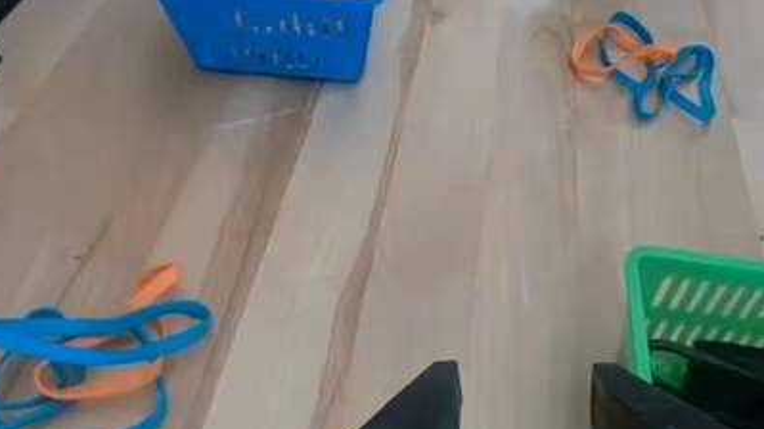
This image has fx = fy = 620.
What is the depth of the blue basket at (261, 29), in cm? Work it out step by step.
Actual span ≈ 9.9 cm
Edges: (165, 7), (374, 7)
Span in pixels = 374 − 165 = 209 px
Depth = focal length × actual span / span in pixels = 620 × 9.9 / 209 = 29.4 cm
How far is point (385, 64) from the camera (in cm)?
35.5
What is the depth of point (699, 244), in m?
0.30
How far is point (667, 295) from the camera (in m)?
0.23
